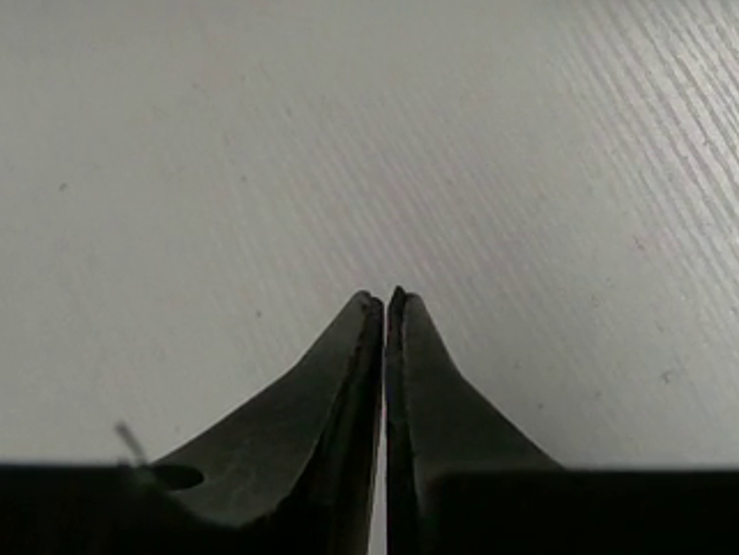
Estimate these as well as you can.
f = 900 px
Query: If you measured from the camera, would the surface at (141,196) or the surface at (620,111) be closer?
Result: The surface at (620,111)
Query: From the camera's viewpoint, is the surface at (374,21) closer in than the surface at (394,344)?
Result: Nope
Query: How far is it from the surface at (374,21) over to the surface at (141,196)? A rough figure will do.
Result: 4 inches
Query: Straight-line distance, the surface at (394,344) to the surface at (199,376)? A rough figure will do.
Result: 8 inches
